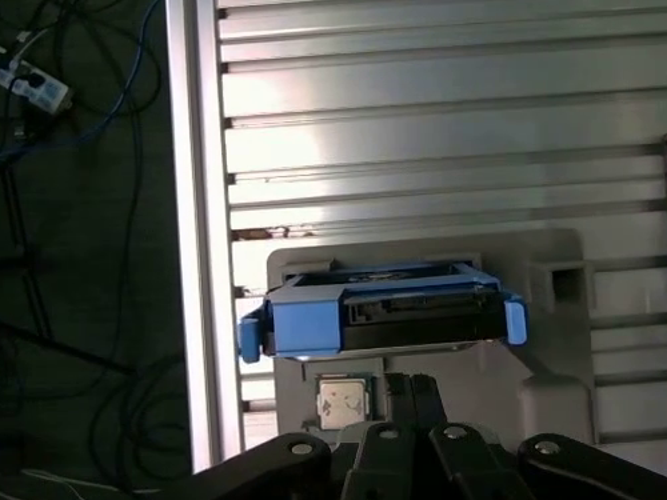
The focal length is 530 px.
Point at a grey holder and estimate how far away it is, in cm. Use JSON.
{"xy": [558, 268], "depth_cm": 32.5}
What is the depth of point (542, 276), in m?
0.33
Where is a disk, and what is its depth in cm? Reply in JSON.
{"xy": [418, 316], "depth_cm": 21.5}
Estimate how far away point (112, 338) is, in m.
1.19
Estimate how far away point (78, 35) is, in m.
1.21
